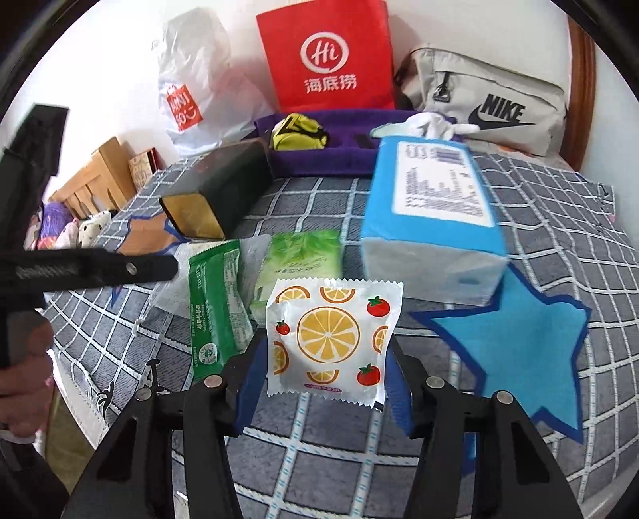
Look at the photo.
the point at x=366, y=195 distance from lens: 24.8 centimetres
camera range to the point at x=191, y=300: 18.3 centimetres
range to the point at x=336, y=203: 24.7 centimetres
